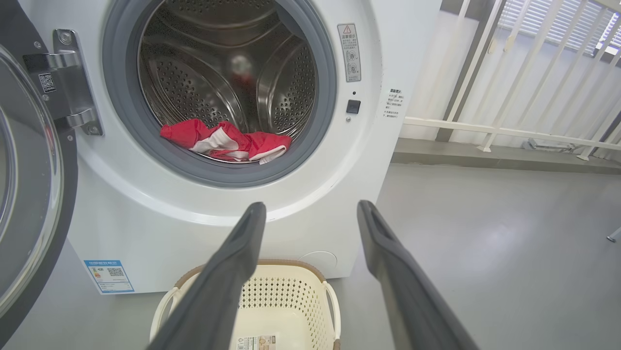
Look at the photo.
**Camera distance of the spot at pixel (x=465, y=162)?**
Roughly 144.2 centimeters from the viewpoint.

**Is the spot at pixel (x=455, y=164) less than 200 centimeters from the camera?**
yes

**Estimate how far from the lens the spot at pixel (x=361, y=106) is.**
41.0 centimeters.

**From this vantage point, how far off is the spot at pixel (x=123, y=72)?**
Close to 31.9 centimeters.

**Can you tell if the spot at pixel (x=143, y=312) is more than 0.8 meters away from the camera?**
no

